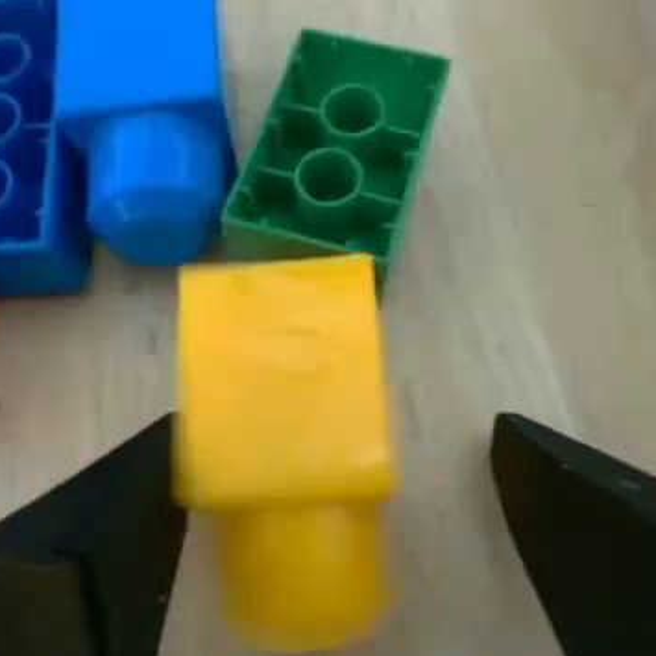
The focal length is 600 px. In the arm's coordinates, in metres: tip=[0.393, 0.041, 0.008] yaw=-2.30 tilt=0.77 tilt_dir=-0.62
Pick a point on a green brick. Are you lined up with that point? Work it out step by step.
Green brick: pixel (326, 187)
Going straight down, the gripper lands at: (347, 436)
Offset right in the image ≈ -0.002 m
Offset up in the image ≈ 0.045 m
Image right, in the arm's axes = (cos(yaw), sin(yaw)) = (cos(-2.30), sin(-2.30)) = (-0.666, -0.746)
Image up, in the arm's axes = (-sin(yaw), cos(yaw)) = (0.746, -0.666)
Move = offset right × image right + offset up × image up = -0.002 × (-0.666, -0.746) + 0.045 × (0.746, -0.666) = (0.035, -0.028) m
New position = tip + move = (0.393, 0.041) + (0.035, -0.028) = (0.428, 0.013) m
Distance to move = √(0.035² + (-0.028)²) = 0.045 m
Lined up (within 0.02 m)? 0.045 ≥ 0.02, so no
